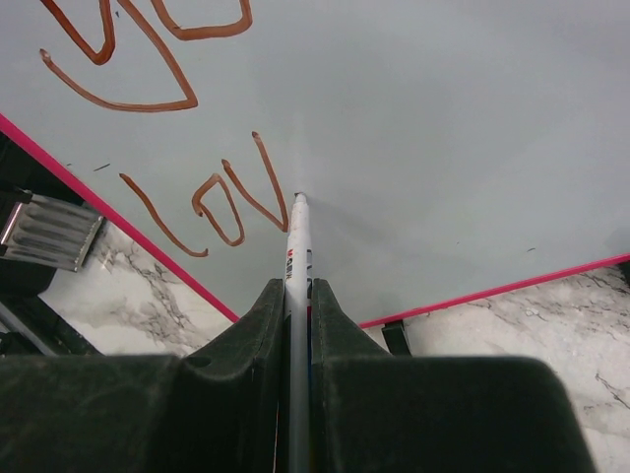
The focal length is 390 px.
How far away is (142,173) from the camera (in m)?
0.17

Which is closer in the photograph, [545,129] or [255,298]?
[545,129]

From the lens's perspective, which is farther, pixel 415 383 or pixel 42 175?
pixel 42 175

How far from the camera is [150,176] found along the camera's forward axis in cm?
17.2

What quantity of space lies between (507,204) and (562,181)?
0.03 meters

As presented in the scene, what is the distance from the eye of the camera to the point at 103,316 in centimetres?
38.5

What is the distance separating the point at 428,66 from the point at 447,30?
0.01 metres

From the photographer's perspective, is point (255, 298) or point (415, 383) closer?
point (415, 383)

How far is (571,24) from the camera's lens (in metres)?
0.13

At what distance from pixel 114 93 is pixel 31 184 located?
0.887 ft

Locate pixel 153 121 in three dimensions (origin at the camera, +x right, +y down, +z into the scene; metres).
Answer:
(-0.066, -0.047, 0.153)

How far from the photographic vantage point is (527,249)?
0.22 metres

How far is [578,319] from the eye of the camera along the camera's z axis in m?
0.24

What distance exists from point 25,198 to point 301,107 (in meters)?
0.32

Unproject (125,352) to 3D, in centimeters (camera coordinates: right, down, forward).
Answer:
(-18.4, 10.9, 36.7)

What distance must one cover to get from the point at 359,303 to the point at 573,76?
0.16 metres

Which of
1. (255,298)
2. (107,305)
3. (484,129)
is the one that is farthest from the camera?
(107,305)

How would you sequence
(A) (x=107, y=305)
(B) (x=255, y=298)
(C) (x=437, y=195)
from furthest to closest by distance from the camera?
(A) (x=107, y=305) → (B) (x=255, y=298) → (C) (x=437, y=195)

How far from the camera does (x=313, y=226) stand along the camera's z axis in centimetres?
20.0

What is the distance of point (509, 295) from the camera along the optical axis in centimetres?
25.6

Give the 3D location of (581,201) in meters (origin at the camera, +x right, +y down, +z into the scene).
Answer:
(0.134, -0.019, 0.194)

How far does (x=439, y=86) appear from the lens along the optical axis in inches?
5.80

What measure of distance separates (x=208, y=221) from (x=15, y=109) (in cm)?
8.7
